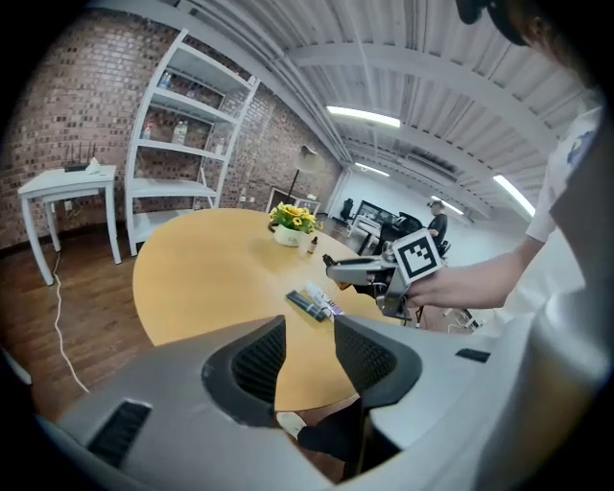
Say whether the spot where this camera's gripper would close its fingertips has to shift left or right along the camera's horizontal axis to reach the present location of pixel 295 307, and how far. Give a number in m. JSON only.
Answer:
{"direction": "left", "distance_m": 0.048}

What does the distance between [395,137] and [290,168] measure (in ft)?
8.103

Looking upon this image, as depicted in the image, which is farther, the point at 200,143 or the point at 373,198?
the point at 373,198

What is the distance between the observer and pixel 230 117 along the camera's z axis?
111.8cm

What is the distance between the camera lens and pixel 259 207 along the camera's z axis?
313.1cm

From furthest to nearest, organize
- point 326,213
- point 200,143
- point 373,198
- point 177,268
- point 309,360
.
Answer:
point 326,213 → point 373,198 → point 200,143 → point 177,268 → point 309,360

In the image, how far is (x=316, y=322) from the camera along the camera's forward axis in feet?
1.067

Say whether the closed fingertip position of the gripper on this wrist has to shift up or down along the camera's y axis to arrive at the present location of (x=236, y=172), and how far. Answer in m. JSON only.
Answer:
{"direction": "up", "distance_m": 1.238}

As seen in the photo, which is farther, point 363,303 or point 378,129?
point 378,129

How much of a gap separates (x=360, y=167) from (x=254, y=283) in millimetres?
5875

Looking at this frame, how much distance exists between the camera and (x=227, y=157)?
138.1 centimetres

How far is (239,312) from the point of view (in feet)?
0.892

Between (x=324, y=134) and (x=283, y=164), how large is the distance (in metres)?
1.780

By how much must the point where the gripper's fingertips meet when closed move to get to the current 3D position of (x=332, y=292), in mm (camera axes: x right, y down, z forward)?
(65, 118, 355)

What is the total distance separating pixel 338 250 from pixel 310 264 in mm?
318

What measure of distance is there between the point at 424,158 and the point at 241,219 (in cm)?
420.4

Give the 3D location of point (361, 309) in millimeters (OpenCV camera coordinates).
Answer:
(163, 222, 428)

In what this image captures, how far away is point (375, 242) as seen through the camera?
172.34 inches

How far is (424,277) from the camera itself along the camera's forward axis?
205mm

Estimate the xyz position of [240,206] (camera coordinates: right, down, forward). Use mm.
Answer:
(-1382, -672, 2645)

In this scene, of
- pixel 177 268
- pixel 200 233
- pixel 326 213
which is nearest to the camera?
pixel 177 268

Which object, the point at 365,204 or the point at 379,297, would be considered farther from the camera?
the point at 365,204

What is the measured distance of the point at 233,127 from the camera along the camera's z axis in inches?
67.03

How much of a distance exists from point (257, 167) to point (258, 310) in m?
2.878

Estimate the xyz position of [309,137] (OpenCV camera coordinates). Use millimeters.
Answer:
(-32, -2700, 3314)

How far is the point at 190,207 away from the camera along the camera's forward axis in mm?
1767

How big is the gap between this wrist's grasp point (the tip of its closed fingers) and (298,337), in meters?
0.227
